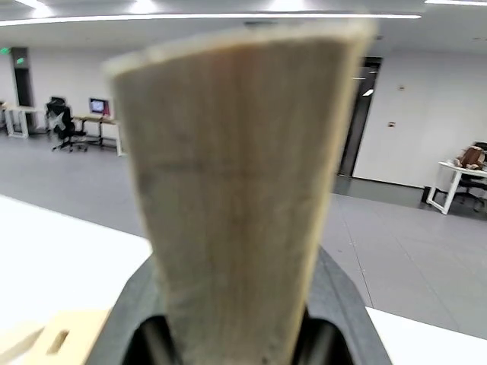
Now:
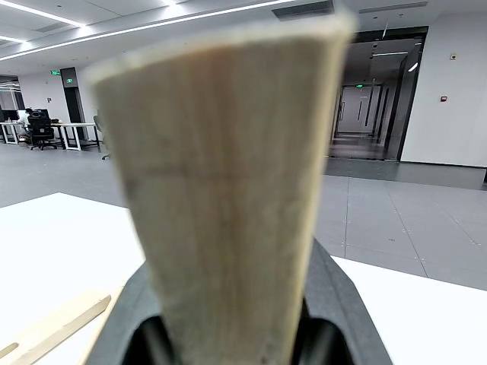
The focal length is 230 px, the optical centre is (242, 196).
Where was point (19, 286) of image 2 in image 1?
out of view
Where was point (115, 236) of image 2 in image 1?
[53, 255]
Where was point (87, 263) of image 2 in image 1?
[19, 287]
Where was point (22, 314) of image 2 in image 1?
out of view
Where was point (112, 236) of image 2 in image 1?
[50, 254]
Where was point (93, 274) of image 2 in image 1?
[24, 300]
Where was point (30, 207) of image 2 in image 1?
out of view
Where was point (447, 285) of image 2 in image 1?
hidden
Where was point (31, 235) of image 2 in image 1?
out of view
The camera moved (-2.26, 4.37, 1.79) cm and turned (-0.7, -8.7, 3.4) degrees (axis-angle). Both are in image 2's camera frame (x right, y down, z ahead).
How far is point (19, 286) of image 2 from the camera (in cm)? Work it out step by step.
Match in image 1: out of view, so can't triangulate
Estimated depth ~ 33.6 cm
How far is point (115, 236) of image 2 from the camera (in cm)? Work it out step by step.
Match in image 1: (53, 255)
Lens distortion: small
Corrected for the turn = (53, 255) rotated by (0.7, 8.7, -3.4) degrees = (109, 255)
Shift in y = 255 - 236 = 19 px
Pixels from centre = 255 - 196 = 59 px
Depth = (focal length * move down - pixels from centre * move ahead) / shift = (230 * 4.37 - 59 * 1.79) / 19 = (1005.1 - 105.61) / 19 = 899.49 / 19 = 47.3 cm
